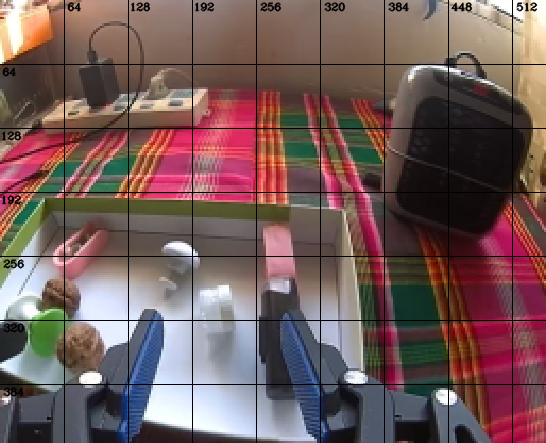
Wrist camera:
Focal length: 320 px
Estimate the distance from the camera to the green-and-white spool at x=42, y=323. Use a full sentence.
From where the picture was taken, the green-and-white spool at x=42, y=323 is about 14.0 cm away.
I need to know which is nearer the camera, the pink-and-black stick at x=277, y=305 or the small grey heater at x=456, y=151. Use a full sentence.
From the camera's viewpoint, the closer of the pink-and-black stick at x=277, y=305 and the small grey heater at x=456, y=151 is the pink-and-black stick.
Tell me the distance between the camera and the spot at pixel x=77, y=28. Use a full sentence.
Seen from the camera, the spot at pixel x=77, y=28 lies at a depth of 42.9 cm.
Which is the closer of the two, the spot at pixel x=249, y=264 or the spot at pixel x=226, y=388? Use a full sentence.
Between the spot at pixel x=249, y=264 and the spot at pixel x=226, y=388, the one that comes first in depth is the spot at pixel x=226, y=388.
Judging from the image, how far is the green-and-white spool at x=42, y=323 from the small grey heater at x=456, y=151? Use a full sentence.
From the green-and-white spool at x=42, y=323 to the small grey heater at x=456, y=151 it is 29.8 cm.
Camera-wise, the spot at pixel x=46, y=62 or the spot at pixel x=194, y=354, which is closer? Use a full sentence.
Of the spot at pixel x=194, y=354 and the spot at pixel x=46, y=62, the one nearer the lens is the spot at pixel x=194, y=354.
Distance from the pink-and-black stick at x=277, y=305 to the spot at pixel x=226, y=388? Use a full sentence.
Taking depth into account, the spot at pixel x=226, y=388 and the pink-and-black stick at x=277, y=305 are 5.5 cm apart.
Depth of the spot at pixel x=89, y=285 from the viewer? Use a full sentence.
The spot at pixel x=89, y=285 lies at roughly 19.6 cm from the camera.
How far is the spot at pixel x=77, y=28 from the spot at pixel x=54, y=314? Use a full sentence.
The Euclidean distance from the spot at pixel x=77, y=28 to the spot at pixel x=54, y=314 measures 55.8 cm.
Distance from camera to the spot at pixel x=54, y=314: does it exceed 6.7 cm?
yes
